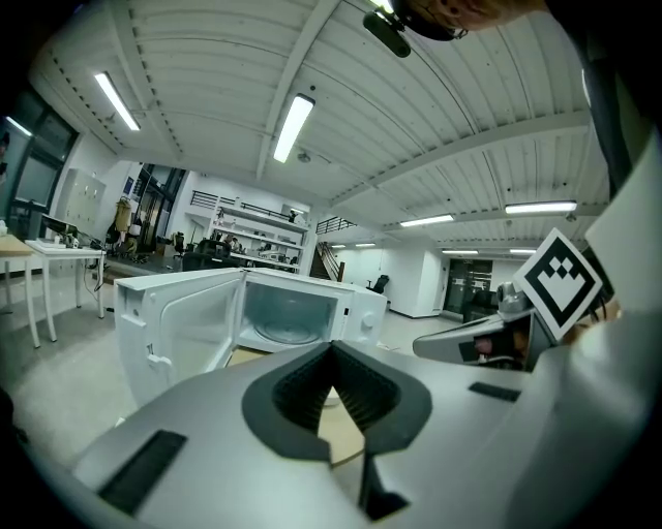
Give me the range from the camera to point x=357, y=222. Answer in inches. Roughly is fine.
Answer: About 176 in from the camera.
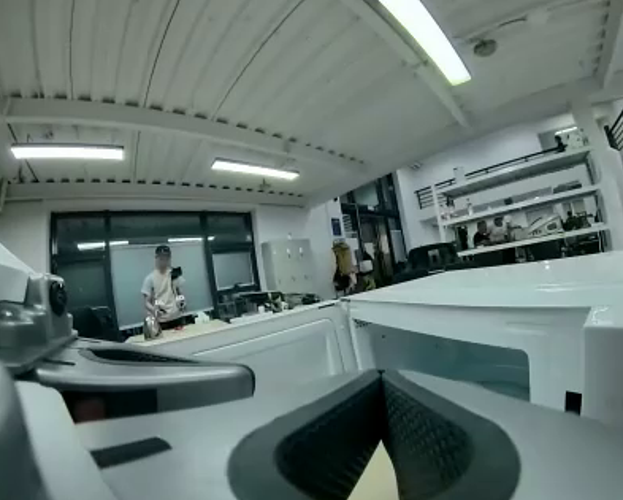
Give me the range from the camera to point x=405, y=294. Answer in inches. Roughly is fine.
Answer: About 11 in from the camera.
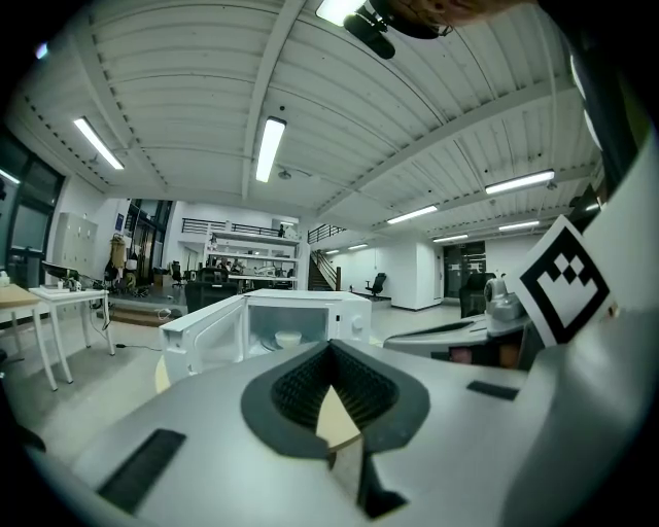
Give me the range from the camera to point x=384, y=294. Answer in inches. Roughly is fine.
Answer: About 224 in from the camera.
